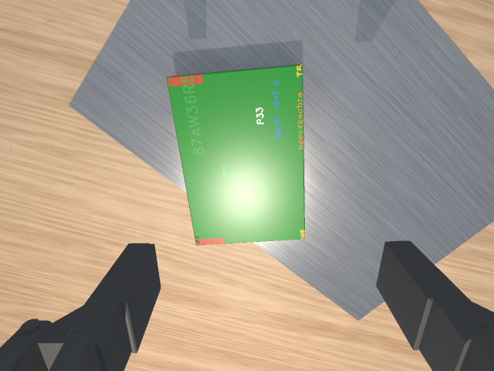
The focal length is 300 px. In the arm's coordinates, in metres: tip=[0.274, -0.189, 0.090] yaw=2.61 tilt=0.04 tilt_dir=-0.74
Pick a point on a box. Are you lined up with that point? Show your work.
Box: at (241, 152)
Going straight down, the gripper lands at: (262, 160)
Gap right in the picture ≈ -0.019 m
Gap up in the picture ≈ 0.007 m
Picture right, in the arm's axes = (cos(yaw), sin(yaw)) = (cos(2.61), sin(2.61)) = (-0.862, 0.507)
Picture up, in the arm's axes = (-sin(yaw), cos(yaw)) = (-0.507, -0.862)
Move = gap right × picture right + gap up × picture up = -0.019 × (-0.862, 0.507) + 0.007 × (-0.507, -0.862) = (0.013, -0.016) m
Target = tip + move = (0.274, -0.189) + (0.013, -0.016) = (0.287, -0.205) m
Length of the move = √(0.013² + (-0.016)²) = 0.021 m
Lined up (within 0.02 m)? 0.021 ≥ 0.02, so no
